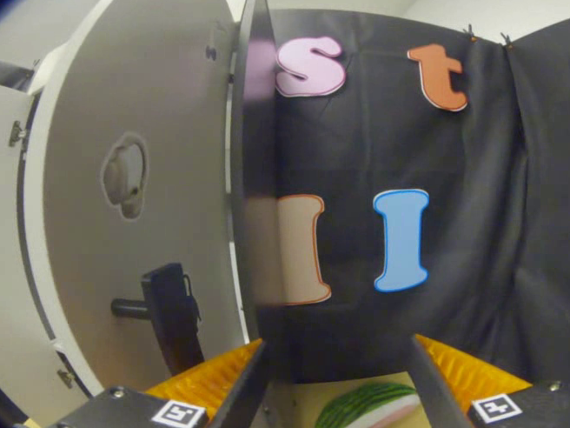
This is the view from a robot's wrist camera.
What's farther from the viewpoint: the spot at pixel 293,36 or the striped slice near 367,413? Answer in a sentence. -> Between the spot at pixel 293,36 and the striped slice near 367,413, the more distant from the lens is the spot at pixel 293,36.
Can you measure the spot at pixel 293,36 to the spot at pixel 346,294? Answer in a sentence. -> The segment joining the spot at pixel 293,36 and the spot at pixel 346,294 has a length of 33.4 inches.
camera-to-spot at pixel 445,187 minus camera-to-spot at pixel 216,43? Answer in a sentence. -> The extra depth of the spot at pixel 445,187 over the spot at pixel 216,43 is 16.0 inches.
